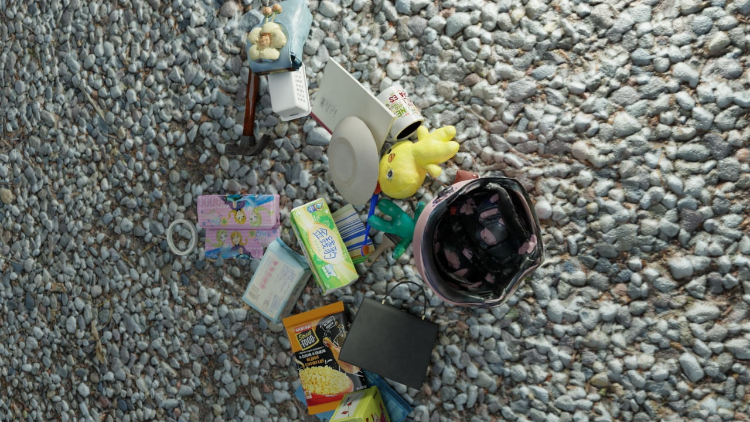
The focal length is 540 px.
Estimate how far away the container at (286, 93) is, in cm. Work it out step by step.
Opposite edges: (285, 72), (293, 119)
True size: about 11.0 cm
Size in pixels = sqrt((293 - 285)^2 + (119 - 72)^2) = 48 px
Distance = focal length * true size / size in pixels = 540 * 11.0 / 48 = 123.8 cm
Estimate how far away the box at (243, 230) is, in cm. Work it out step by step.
Opposite edges: (197, 223), (280, 223)
True size: about 20.0 cm
Size in pixels = 280 - 197 = 83 px
Distance = focal length * true size / size in pixels = 540 * 20.0 / 83 = 130.1 cm
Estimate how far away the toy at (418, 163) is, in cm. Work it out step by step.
Opposite edges: (379, 187), (455, 131)
True size: about 19.0 cm
Size in pixels = sqrt((455 - 379)^2 + (187 - 131)^2) = 94 px
Distance = focal length * true size / size in pixels = 540 * 19.0 / 94 = 109.1 cm
